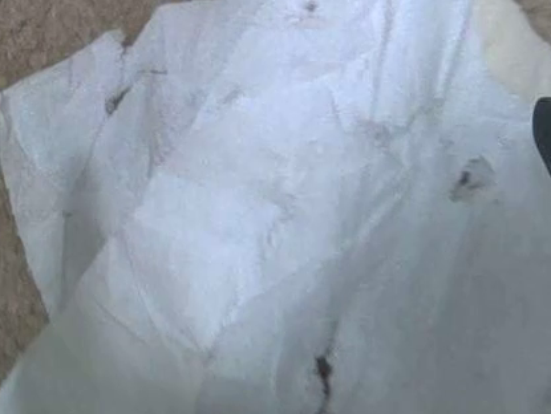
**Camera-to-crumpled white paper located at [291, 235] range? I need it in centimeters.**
Approximately 13.3 centimetres.

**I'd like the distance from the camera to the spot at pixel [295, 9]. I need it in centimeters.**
Approximately 14.0 centimetres.

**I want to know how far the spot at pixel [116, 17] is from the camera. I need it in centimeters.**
Approximately 15.5 centimetres.

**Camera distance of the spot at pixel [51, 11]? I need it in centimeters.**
Approximately 15.4 centimetres.

